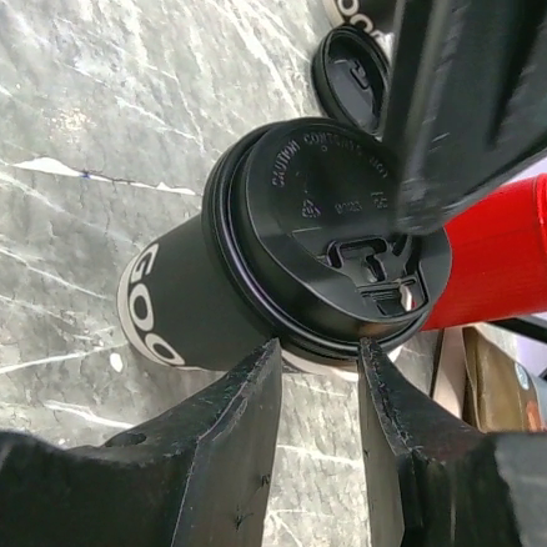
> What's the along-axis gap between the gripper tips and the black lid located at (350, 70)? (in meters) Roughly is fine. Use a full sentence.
For the fingertips to be even with the black lid located at (350, 70), the arm must advance 0.32 meters.
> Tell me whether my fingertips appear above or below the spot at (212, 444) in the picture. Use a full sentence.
In the picture, the fingertips are above the spot at (212, 444).
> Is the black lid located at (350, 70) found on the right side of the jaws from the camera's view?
Yes
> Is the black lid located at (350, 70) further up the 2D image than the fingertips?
Yes.
